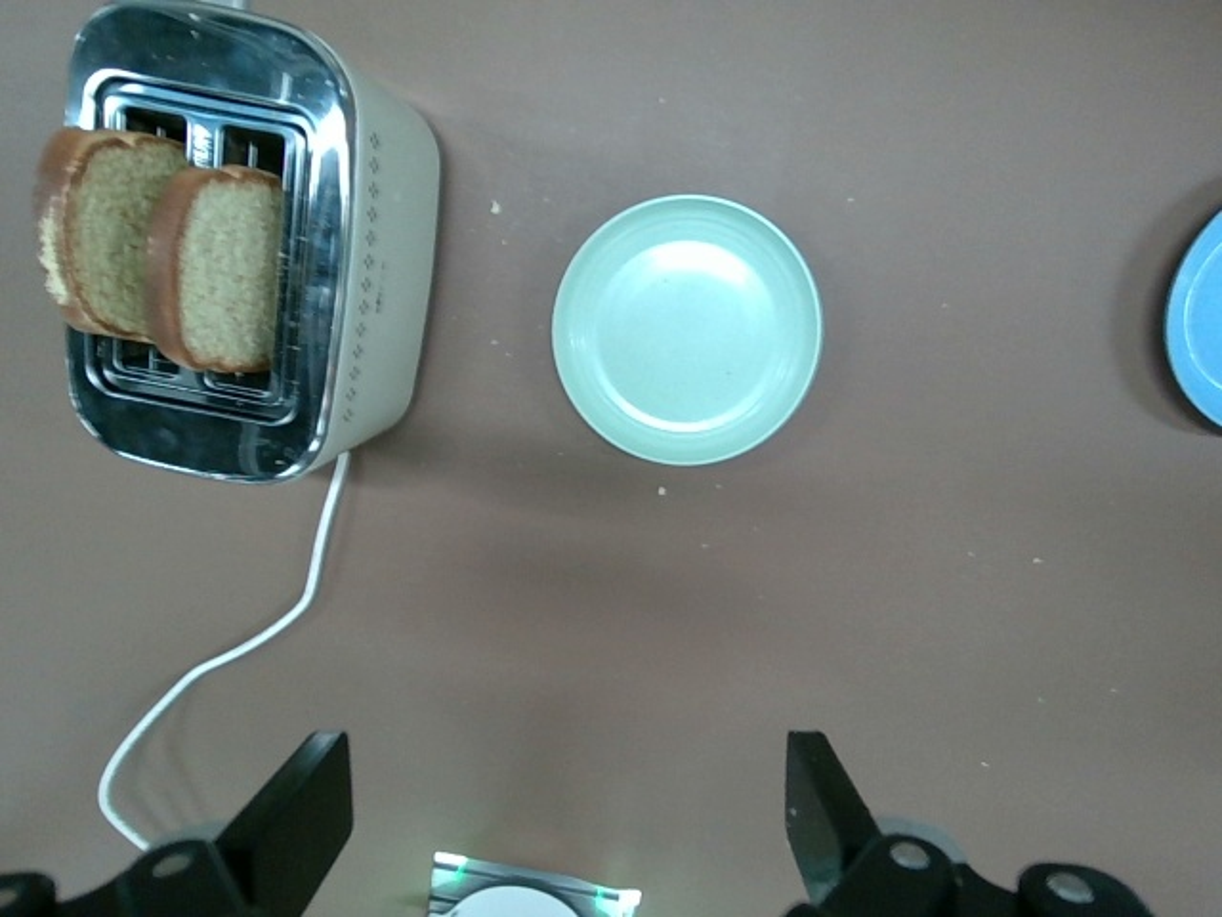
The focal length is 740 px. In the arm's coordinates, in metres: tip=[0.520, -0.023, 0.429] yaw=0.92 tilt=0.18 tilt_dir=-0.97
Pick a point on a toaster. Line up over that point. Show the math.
Toaster: pixel (226, 81)
Going straight down, the gripper lands at: (635, 403)
Gap right in the picture ~ -0.200 m
Gap up in the picture ~ 0.200 m
Picture right, in the arm's axes = (cos(yaw), sin(yaw)) = (cos(0.92), sin(0.92)) = (0.606, 0.796)
Picture up, in the arm's axes = (-sin(yaw), cos(yaw)) = (-0.796, 0.606)
Move = gap right * picture right + gap up * picture up = -0.200 * (0.606, 0.796) + 0.200 * (-0.796, 0.606) = (-0.280, -0.038) m
New position = tip + move = (0.520, -0.023) + (-0.280, -0.038) = (0.240, -0.061) m
Distance to move = sqrt((-0.280)**2 + (-0.038)**2) = 0.283 m
Lined up before moving (within 0.02 m)? 0.283 >= 0.02, so no
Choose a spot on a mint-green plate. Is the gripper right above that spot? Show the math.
Mint-green plate: pixel (690, 319)
Going straight down, the gripper lands at: (635, 403)
Gap right in the picture ~ 0.042 m
Gap up in the picture ~ 0.064 m
Picture right, in the arm's axes = (cos(yaw), sin(yaw)) = (cos(0.92), sin(0.92)) = (0.606, 0.796)
Picture up, in the arm's axes = (-sin(yaw), cos(yaw)) = (-0.796, 0.606)
Move = gap right * picture right + gap up * picture up = 0.042 * (0.606, 0.796) + 0.064 * (-0.796, 0.606) = (-0.025, 0.072) m
New position = tip + move = (0.520, -0.023) + (-0.025, 0.072) = (0.495, 0.049) m
Distance to move = sqrt((-0.025)**2 + 0.072**2) = 0.076 m
Lined up (within 0.02 m)? 0.076 >= 0.02, so no
